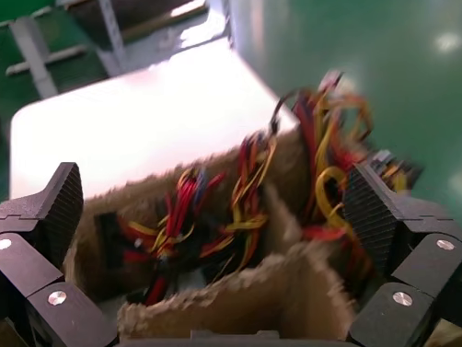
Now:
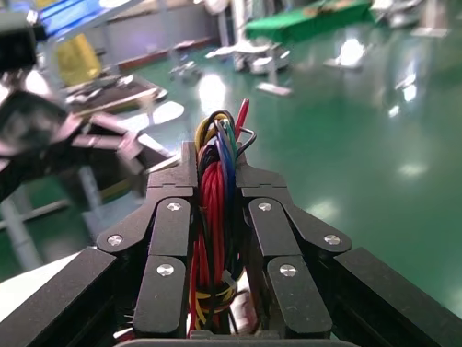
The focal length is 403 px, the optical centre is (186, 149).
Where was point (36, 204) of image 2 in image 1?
[54, 48]
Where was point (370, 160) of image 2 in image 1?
[411, 23]
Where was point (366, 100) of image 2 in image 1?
out of view
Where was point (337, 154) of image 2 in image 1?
[375, 14]
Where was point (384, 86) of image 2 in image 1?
out of view
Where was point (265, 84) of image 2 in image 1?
out of view
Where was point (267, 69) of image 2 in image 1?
out of view
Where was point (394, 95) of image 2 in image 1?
out of view
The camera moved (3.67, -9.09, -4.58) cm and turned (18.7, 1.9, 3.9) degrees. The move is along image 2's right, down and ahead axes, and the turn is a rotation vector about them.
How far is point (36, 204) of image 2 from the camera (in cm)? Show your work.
Match in image 1: (54, 48)
Lens distortion: small
With the camera's turn undone = (54, 48) rotated by (-18.7, -1.9, -3.9) degrees = (40, 191)
Parallax in y = 191 - 204 = -13 px
Pixels from centre = 191 - 149 = 42 px
Depth = (focal length × move down - pixels from centre × move ahead) / parallax = (403 × (-9.09) - 42 × (-4.58)) / (-13) = (-3663.27 - (-192.36)) / (-13) = -3470.91 / (-13) = 267.0 cm
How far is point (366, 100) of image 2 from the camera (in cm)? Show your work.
Match in image 1: out of view, so can't triangulate
Depth ≈ 321.8 cm
